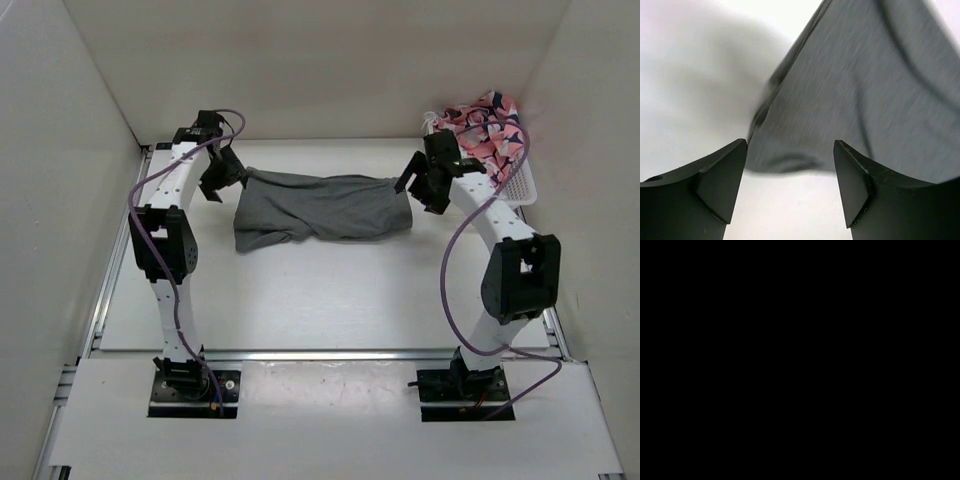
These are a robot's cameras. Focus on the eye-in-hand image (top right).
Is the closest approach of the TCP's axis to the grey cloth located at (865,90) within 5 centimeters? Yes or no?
No
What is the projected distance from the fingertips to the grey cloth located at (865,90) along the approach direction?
About 4.0 inches
